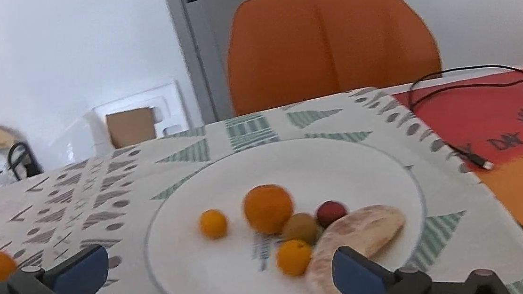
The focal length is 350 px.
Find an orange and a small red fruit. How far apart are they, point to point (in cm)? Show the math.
Orange: pixel (267, 206), depth ≈ 26.6 cm
Small red fruit: pixel (329, 213), depth ≈ 25.1 cm
Gap across the image ≈ 4.6 cm
Depth gap = 26.6 - 25.1 = 1.5 cm
Distance = √(gap across the image² + depth gap²) = √(4.6² + 1.5²) = 4.8 cm
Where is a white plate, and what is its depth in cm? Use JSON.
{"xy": [222, 281], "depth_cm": 24.9}
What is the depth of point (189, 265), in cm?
26.0
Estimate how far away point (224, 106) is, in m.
1.754
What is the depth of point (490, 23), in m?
0.655
